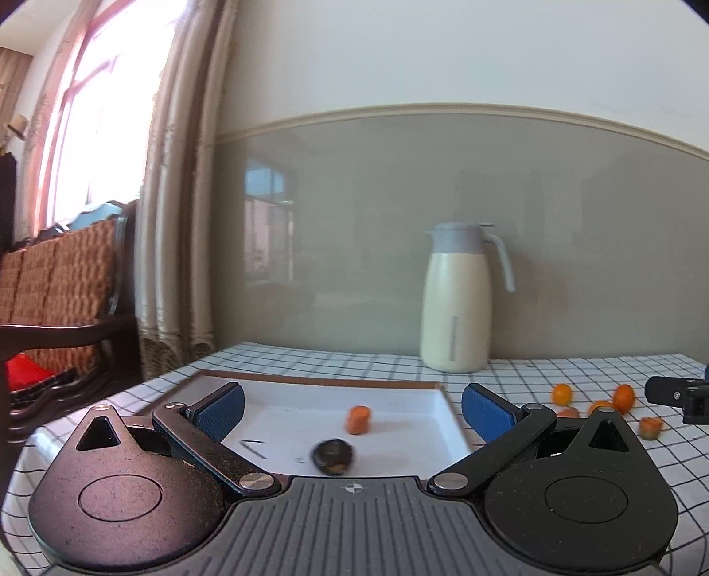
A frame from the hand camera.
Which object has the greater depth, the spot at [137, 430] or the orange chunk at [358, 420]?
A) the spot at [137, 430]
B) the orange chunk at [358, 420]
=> B
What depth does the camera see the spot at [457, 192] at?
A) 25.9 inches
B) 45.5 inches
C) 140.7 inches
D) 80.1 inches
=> A
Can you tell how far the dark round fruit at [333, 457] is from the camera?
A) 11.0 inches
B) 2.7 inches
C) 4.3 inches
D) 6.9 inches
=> A
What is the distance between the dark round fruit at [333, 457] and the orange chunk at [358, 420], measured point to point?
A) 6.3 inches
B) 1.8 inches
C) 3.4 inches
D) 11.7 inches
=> C
